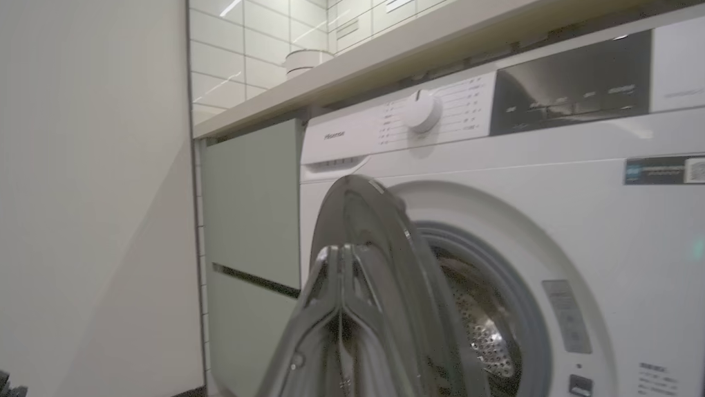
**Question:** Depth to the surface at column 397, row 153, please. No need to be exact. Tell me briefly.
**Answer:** The depth is 54 centimetres.

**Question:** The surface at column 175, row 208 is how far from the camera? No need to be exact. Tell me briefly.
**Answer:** I'd say 113 centimetres.

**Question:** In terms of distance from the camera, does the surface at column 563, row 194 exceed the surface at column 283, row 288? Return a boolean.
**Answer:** false

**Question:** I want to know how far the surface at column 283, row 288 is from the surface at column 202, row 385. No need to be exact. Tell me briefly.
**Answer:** About 75 centimetres.

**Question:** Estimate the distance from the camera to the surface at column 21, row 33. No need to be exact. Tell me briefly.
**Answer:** The depth is 86 centimetres.

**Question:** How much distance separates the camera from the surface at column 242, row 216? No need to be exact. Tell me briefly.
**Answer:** I'd say 92 centimetres.

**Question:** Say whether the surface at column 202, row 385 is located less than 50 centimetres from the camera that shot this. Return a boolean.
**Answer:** false

